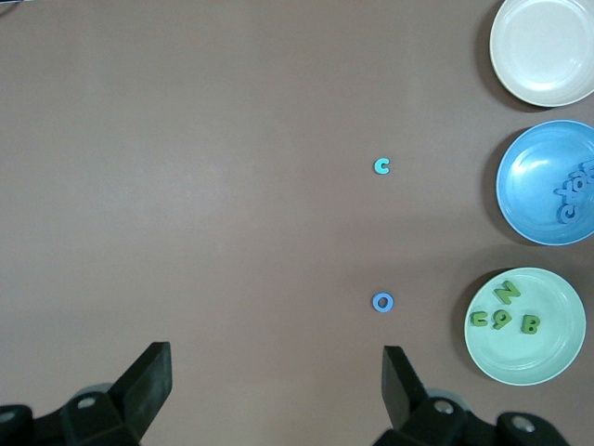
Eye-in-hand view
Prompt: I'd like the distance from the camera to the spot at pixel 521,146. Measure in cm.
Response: 56.6 centimeters.

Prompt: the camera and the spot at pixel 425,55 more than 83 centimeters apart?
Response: No.

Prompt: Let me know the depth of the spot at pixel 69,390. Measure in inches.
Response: Its depth is about 24.3 inches.

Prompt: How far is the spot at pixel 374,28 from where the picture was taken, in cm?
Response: I'd estimate 57.0 centimeters.

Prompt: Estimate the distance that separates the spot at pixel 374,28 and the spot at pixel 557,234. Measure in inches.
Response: Approximately 17.4 inches.

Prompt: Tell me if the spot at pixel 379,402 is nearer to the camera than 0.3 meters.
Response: No.

